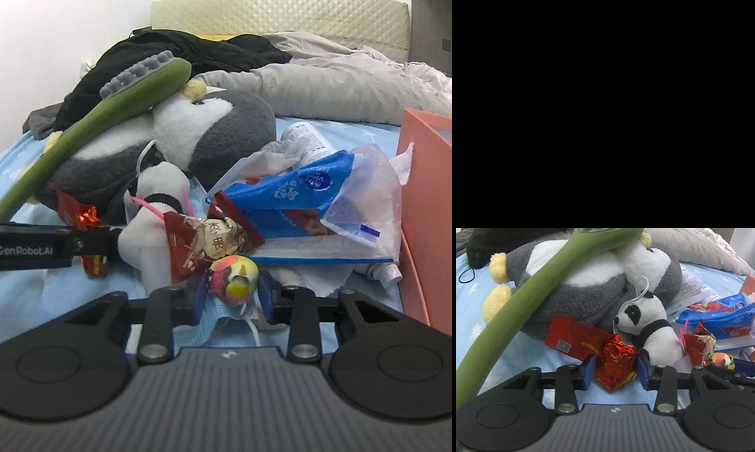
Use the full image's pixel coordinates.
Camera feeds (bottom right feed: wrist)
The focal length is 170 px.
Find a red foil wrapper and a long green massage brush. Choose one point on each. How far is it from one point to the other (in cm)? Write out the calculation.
Red foil wrapper: pixel (613, 357), depth ≈ 15.1 cm
Long green massage brush: pixel (531, 285), depth ≈ 14.2 cm
Gap across the image ≈ 10.1 cm
Depth gap = 15.1 − 14.2 = 0.9 cm
Distance = √(gap across the image² + depth gap²) = √(10.1² + 0.9²) = 10.1 cm
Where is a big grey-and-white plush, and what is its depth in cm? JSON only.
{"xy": [581, 285], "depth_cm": 17.8}
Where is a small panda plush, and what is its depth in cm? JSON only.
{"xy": [650, 331], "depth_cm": 19.1}
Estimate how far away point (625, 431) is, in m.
0.05
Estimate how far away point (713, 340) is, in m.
0.18
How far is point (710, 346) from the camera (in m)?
0.18
